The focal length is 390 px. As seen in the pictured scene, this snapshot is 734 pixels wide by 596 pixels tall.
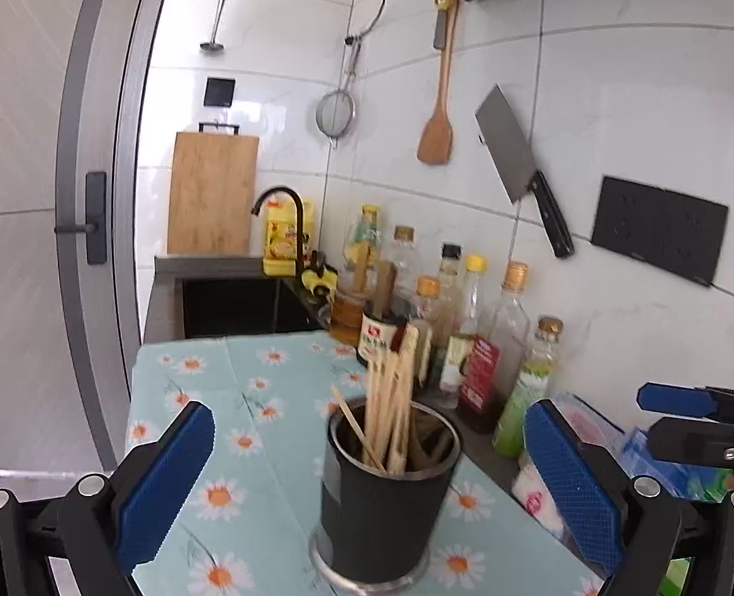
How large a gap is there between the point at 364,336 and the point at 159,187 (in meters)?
0.774

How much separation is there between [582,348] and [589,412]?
12.2 centimetres

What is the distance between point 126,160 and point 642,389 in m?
1.213

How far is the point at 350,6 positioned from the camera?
1.003m

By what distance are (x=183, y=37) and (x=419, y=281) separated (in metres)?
0.984

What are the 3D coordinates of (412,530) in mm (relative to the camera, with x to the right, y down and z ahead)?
(35, 180, 260)

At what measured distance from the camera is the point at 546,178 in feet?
1.579

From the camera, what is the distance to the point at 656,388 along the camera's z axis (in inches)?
7.73

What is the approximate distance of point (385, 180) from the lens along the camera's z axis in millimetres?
877

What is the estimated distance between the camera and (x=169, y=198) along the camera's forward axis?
3.242 feet

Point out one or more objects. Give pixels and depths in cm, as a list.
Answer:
- dark sink (238,303): 111.9 cm
- daisy-print cloth (244,505): 36.4 cm
- black cylindrical holder (383,512): 24.6 cm
- cleaver (521,165): 50.4 cm

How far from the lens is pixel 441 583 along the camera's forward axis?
0.969 feet

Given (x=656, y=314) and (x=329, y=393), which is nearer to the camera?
(x=656, y=314)

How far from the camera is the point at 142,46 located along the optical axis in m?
0.802

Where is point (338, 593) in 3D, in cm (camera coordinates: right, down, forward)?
(-2.7, 26.9, 27.8)

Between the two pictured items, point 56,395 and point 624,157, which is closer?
point 624,157

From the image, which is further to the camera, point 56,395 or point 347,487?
point 56,395

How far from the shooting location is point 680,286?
1.053 ft
